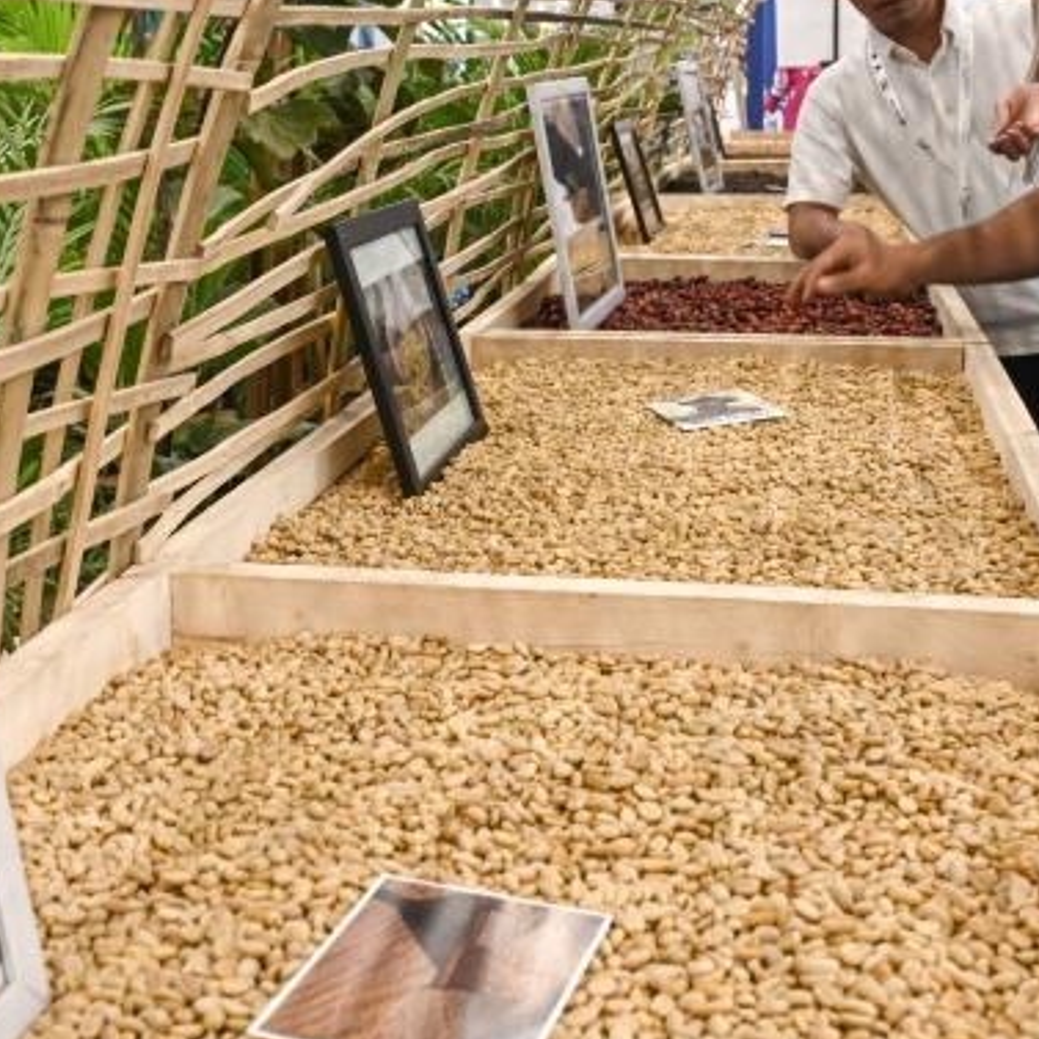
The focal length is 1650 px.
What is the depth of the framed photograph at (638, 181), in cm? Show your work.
Edges: (621, 118), (655, 239)
Physical size ≈ 31.8 cm
Size in the image = √((655 - 621)² + (239 - 118)²) = 126 px
Depth = focal length · physical size / size in the image = 1650 · 31.8 / 126 = 416.4 cm
